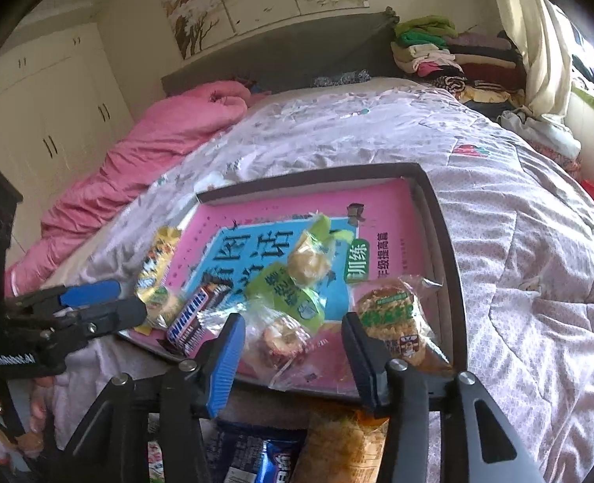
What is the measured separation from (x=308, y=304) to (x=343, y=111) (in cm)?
63.1

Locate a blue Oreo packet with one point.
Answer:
[258, 464]

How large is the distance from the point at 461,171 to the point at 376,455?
304mm

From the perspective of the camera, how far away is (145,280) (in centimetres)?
20.8

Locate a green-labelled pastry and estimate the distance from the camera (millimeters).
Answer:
[391, 319], 119 millimeters

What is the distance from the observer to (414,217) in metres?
0.204

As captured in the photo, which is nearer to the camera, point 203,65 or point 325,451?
point 325,451

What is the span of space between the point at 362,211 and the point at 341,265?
71 millimetres

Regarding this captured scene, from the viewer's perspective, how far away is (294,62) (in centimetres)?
154.5

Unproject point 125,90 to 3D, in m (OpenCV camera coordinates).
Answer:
(-2.006, -1.830, 1.880)

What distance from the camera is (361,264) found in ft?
0.625

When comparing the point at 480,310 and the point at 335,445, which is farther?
the point at 480,310

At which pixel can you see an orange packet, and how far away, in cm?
[345,448], 8.4 cm

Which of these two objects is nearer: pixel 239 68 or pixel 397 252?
pixel 397 252

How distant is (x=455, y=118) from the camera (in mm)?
446

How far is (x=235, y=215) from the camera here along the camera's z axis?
0.999 feet

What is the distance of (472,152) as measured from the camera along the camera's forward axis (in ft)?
0.953

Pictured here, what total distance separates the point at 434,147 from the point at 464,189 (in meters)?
0.146

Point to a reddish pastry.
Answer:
(282, 339)

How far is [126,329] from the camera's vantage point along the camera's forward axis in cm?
11.0

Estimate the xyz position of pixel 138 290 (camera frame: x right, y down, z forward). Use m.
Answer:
(-0.159, 0.047, 0.201)
